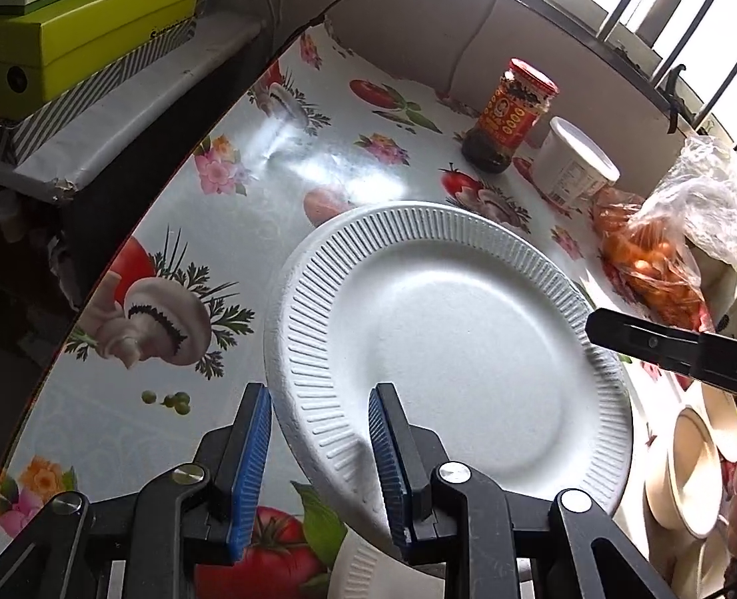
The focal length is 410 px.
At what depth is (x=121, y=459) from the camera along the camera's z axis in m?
0.158

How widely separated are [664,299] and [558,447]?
1.490 feet

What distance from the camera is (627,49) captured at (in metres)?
0.529

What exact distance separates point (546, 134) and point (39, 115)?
701 mm

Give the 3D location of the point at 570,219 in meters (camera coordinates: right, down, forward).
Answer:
(0.279, -0.107, 0.507)

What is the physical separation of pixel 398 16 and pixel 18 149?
546 millimetres

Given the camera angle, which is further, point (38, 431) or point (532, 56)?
point (532, 56)

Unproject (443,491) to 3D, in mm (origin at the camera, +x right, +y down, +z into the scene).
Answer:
(16, 39, 77)

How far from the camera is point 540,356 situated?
7.30 inches

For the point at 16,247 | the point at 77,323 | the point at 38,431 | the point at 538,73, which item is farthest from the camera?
the point at 16,247

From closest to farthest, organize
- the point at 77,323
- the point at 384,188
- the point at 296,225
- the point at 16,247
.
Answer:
the point at 77,323 → the point at 296,225 → the point at 384,188 → the point at 16,247

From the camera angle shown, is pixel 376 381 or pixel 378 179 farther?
pixel 378 179

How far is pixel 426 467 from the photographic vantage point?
0.281ft

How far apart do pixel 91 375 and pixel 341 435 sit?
138mm

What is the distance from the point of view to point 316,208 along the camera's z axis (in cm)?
30.5

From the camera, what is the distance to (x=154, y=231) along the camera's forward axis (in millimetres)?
220

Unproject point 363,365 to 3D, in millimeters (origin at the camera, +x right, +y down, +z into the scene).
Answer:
(-2, 24, 147)

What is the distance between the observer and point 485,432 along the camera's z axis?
0.498ft

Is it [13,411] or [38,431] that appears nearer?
[38,431]

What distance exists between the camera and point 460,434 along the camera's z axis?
148 millimetres

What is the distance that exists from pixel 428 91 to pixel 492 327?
49.9cm

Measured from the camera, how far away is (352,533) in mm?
173

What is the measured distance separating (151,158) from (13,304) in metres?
0.665
